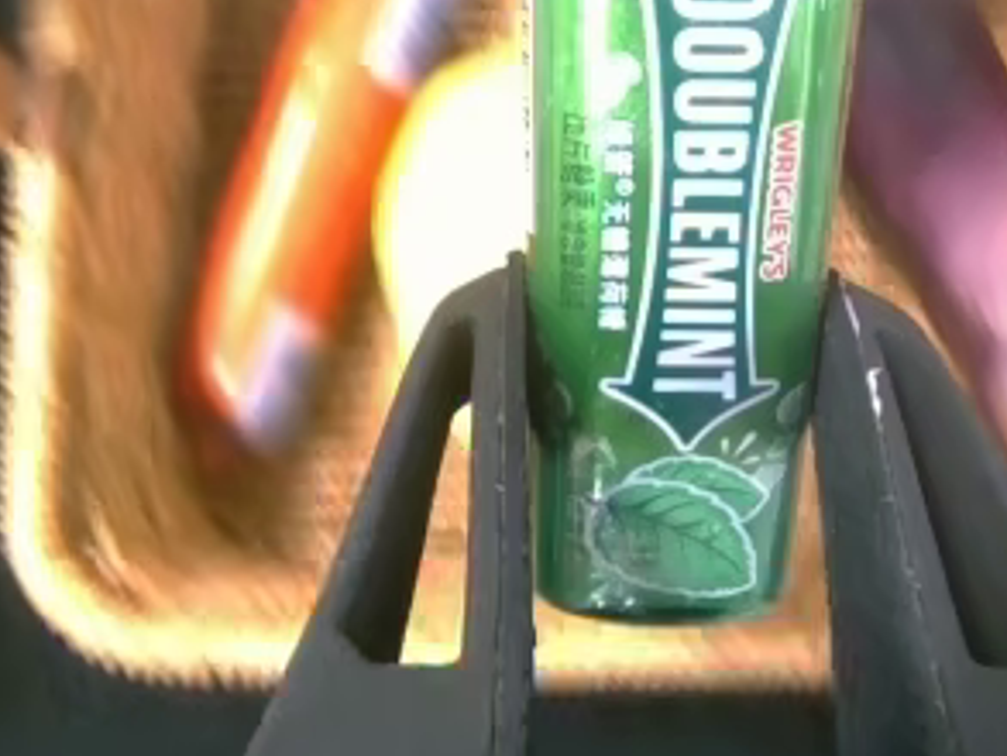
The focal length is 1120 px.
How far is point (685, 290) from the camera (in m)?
0.105
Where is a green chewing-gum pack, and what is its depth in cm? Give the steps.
Pixel: (695, 218)
Edges: (534, 226), (830, 226)
Size in pixels = 830 - 534 = 296 px
True size ≈ 2.8 cm
Depth = focal length · true size / size in pixels = 1120 · 2.8 / 296 = 10.6 cm
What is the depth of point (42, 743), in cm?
24.4
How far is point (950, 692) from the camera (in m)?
0.078
